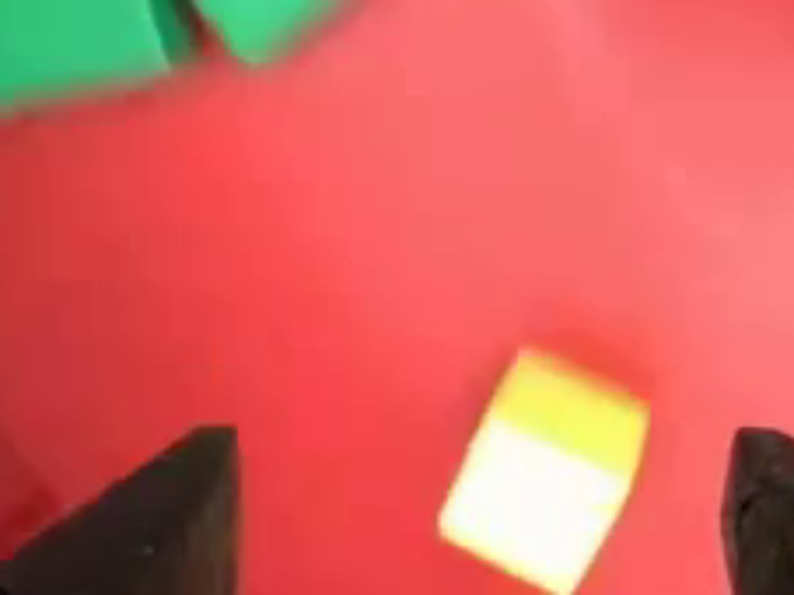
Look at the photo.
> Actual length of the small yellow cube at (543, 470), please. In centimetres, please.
4.4 cm.
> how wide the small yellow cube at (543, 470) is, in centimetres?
3.1 cm.
